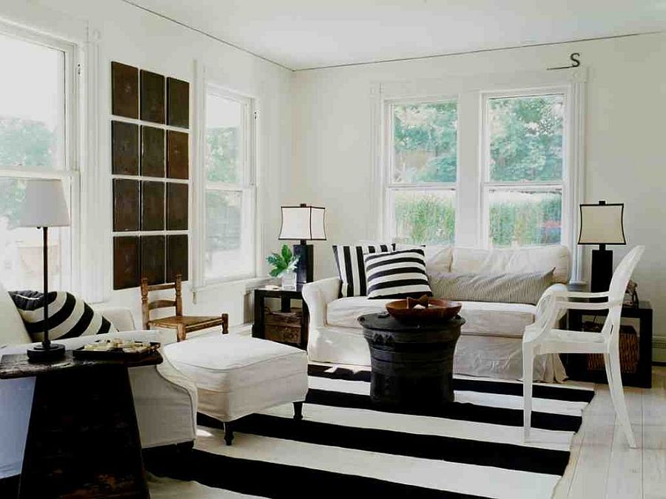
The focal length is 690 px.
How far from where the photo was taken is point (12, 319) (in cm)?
289

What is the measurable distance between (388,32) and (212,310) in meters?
2.49

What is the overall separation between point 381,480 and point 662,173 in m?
3.58

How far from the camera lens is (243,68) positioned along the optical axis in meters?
5.69

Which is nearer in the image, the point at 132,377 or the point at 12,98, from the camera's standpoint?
the point at 132,377

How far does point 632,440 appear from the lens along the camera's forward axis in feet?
10.8

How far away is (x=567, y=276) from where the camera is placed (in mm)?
5066

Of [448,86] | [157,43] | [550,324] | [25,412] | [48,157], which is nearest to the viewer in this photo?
[25,412]

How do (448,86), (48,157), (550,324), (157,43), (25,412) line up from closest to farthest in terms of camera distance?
(25,412) → (550,324) → (48,157) → (157,43) → (448,86)

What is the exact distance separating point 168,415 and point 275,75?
4.03 meters

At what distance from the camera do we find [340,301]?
5.07 metres

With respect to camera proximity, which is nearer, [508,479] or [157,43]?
[508,479]

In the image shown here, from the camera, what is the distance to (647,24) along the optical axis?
4953 mm

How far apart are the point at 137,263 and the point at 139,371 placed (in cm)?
191

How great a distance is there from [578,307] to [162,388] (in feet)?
7.64

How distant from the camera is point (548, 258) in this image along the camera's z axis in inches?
200

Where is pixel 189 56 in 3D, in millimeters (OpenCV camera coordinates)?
(-1043, -1407, 5051)

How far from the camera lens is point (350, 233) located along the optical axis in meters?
6.24

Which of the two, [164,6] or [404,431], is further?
[164,6]

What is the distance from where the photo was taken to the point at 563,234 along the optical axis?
18.0ft

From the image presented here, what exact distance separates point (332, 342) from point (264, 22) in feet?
7.70

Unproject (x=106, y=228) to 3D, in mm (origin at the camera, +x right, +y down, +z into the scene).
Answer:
(-1409, -133, 4309)

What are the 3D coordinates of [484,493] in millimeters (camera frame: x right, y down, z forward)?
(592, 956, 2715)
